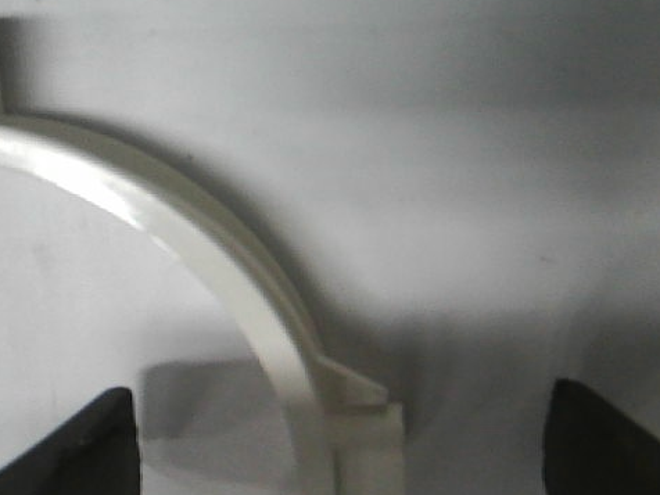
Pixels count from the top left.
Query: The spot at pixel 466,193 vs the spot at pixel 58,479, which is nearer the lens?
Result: I'd say the spot at pixel 58,479.
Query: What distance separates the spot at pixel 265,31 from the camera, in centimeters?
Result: Looks like 12.1 centimeters.
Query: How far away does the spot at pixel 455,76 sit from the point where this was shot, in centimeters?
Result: The spot at pixel 455,76 sits about 12.1 centimeters away.
